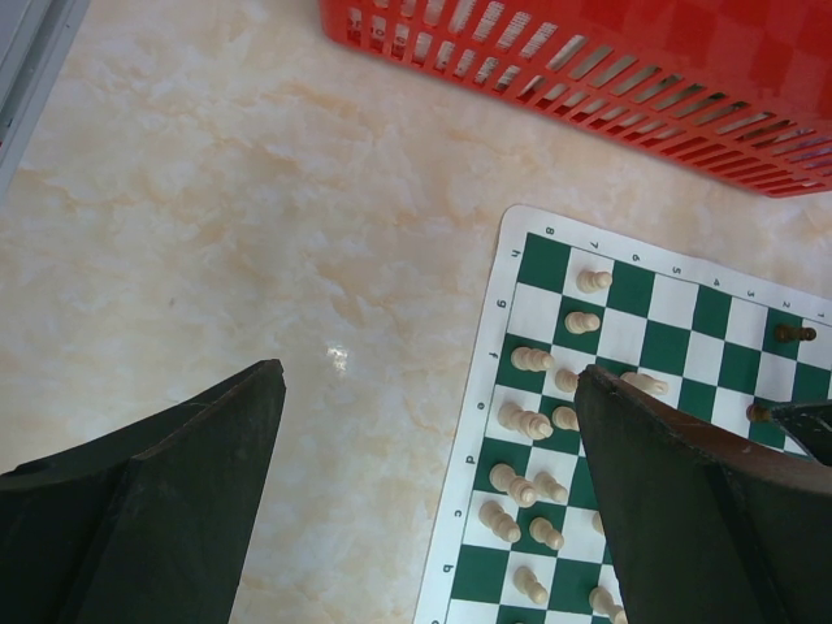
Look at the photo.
In the photo, the dark pawn at (784, 334) is found to the right of the gripper.
The distance separating the cream turned chessmen at (503, 477) from the fingertips is 22.1 cm.
Seen from the wrist camera, the board at (689, 321) is offset from the fingertips by 20.6 cm to the right.
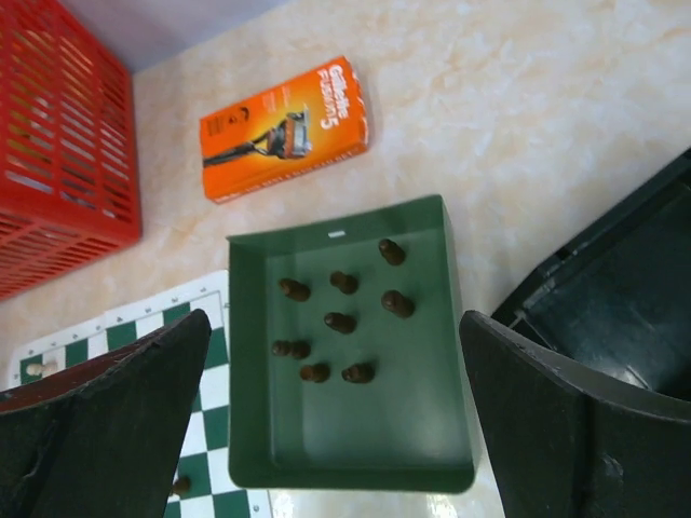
In the photo, the green tray at (392, 432) is found to the right of the gripper.
The distance separating the small dark brown plastic pawn at (392, 253) from the fingertips is 20.0 cm.
Seen from the wrist camera, the board at (214, 496) is offset from the fingertips by 11.4 cm to the left.
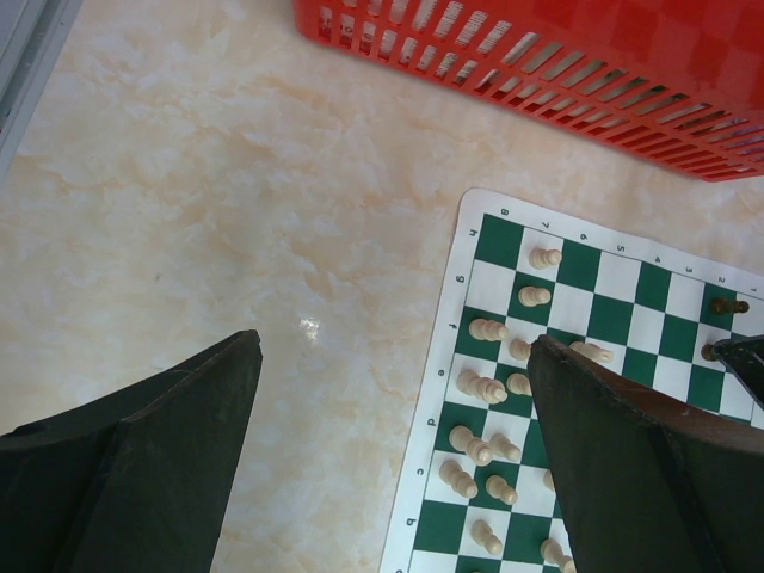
In the photo, the board at (629, 295) is found to the right of the gripper.
The distance separating the cream turned chessmen at (462, 441) from the fingertips is 22.0 cm.
Seen from the wrist camera, the dark pawn at (720, 305) is offset from the fingertips by 29.2 cm to the right.
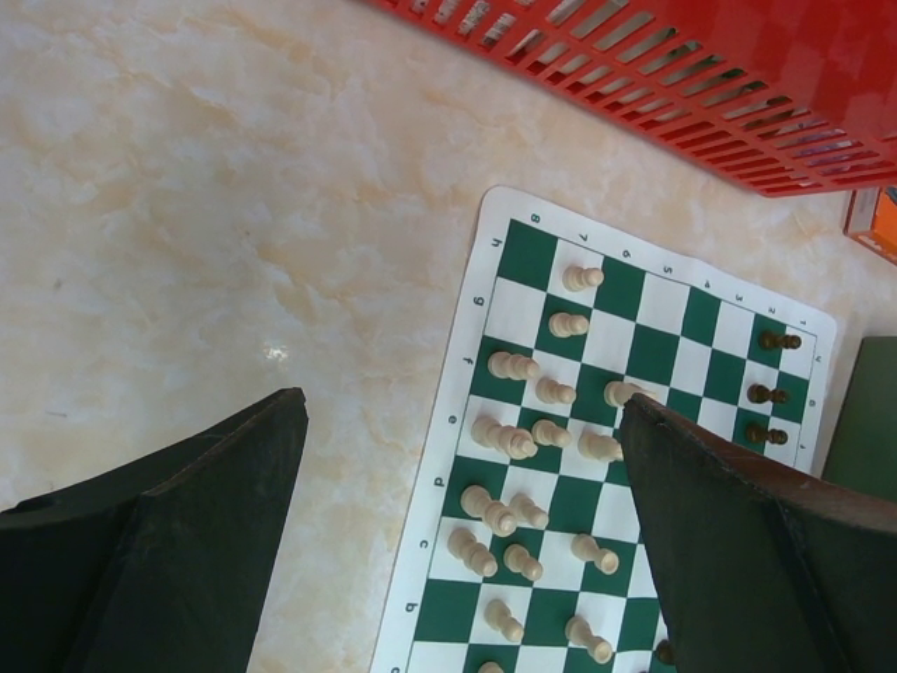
In the photo, the dark pawn at (758, 393) is found to the right of the gripper.
The distance separating the board at (677, 325) from the fingertips is 29.1 cm.
Seen from the wrist camera, the cream turned chessmen at (466, 547) is offset from the fingertips by 0.5 cm to the right.
